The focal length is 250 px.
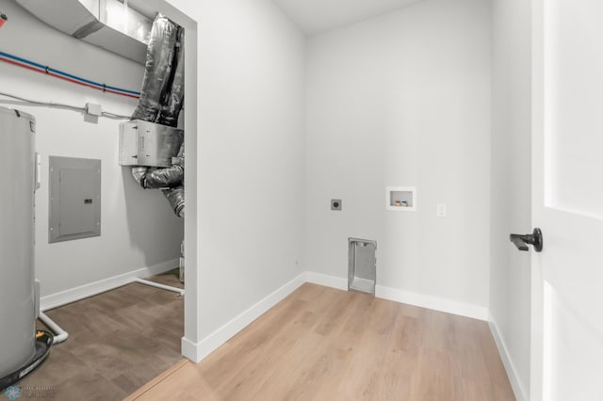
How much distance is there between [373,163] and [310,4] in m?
1.62

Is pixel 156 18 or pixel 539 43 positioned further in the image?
pixel 156 18

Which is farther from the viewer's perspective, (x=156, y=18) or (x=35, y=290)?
(x=156, y=18)

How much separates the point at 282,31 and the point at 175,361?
2927mm

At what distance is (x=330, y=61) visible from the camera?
9.25 feet

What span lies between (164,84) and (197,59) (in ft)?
4.38

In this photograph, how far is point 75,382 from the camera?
4.90 ft

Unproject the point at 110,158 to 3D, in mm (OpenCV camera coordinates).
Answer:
(-2159, -474, 2881)

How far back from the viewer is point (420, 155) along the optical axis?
2.39m

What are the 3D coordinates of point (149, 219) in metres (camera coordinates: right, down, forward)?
(-1.97, 0.25, 3.29)

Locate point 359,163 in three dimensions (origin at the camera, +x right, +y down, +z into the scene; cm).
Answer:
(61, -39, 268)

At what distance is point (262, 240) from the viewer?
2305 millimetres

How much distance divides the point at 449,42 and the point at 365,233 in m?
1.91

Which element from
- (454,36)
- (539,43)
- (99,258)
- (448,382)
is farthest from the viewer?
(99,258)

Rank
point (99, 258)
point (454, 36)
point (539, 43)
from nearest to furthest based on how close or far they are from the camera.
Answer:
point (539, 43) < point (454, 36) < point (99, 258)

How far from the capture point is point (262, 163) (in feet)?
7.50

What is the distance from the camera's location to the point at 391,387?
1.45m

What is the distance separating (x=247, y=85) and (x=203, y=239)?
1.28 meters

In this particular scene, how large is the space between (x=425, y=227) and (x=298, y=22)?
246 centimetres

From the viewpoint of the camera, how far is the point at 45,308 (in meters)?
2.38

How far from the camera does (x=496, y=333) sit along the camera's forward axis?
187cm

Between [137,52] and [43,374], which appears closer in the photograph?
[43,374]

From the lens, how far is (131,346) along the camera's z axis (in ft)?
5.99
